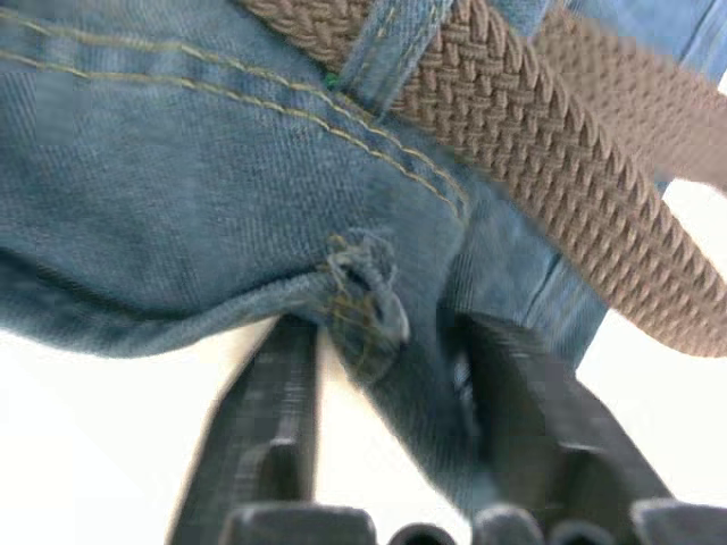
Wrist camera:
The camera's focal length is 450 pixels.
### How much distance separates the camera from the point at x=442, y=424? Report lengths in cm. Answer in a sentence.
The point at x=442, y=424 sits 8.5 centimeters from the camera.

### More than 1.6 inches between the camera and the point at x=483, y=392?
yes

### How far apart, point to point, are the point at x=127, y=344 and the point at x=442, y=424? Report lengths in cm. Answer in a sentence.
distance from the point at x=127, y=344 to the point at x=442, y=424 is roughly 5.9 centimeters

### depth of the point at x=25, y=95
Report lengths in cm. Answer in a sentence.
The point at x=25, y=95 appears at a camera distance of 7.0 centimeters.

